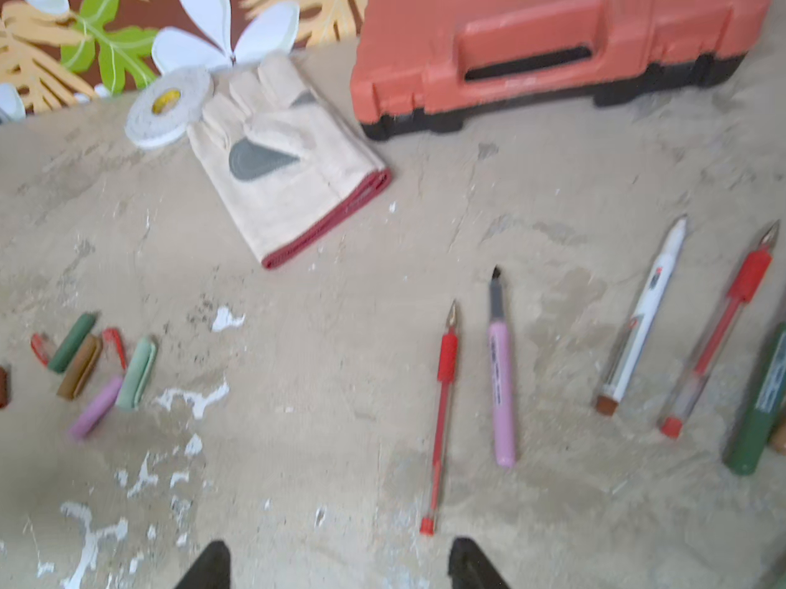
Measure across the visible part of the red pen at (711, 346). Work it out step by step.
True span: about 13.8 cm
Endpoints: (665, 435), (779, 220)
Span in pixels = sqrt((779 - 665)^2 + (435 - 220)^2) = 243 px
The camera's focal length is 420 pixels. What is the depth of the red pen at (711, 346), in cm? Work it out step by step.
Distance from the camera = focal length * true span / span in pixels = 420 * 13.8 / 243 = 23.9 cm
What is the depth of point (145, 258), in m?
0.419
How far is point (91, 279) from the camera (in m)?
0.432
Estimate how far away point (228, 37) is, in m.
0.529
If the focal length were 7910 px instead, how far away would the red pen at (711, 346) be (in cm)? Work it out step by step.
Distance from the camera = focal length * true span / span in pixels = 7910 * 13.8 / 243 = 449.2 cm
